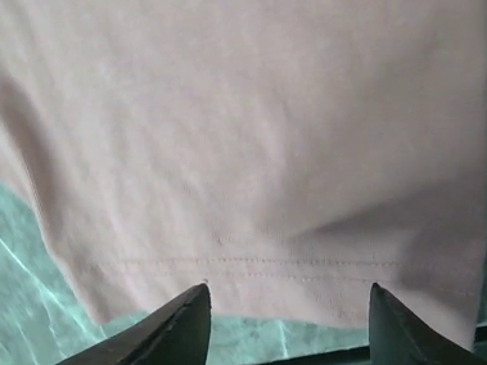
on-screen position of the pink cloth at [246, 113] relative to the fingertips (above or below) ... Above
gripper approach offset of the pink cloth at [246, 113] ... 1.7 in
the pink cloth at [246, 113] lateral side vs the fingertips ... Left
